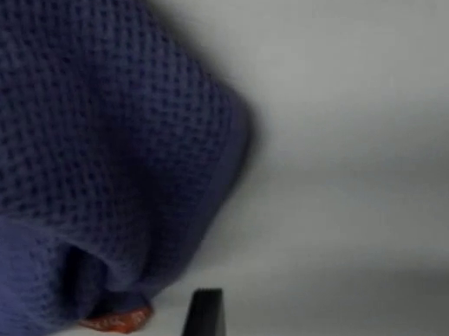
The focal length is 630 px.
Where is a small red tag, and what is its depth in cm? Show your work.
Pixel: (114, 323)
Endpoints: (91, 329), (150, 317)
Apparent size = √((150 − 91)² + (329 − 317)²) = 60 px
True size ≈ 2.9 cm
Depth = focal length × true size ÷ apparent size = 630 × 2.9 ÷ 60 = 30.4 cm
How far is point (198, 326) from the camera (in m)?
0.137
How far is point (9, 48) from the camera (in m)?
0.177
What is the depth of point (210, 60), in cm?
23.5
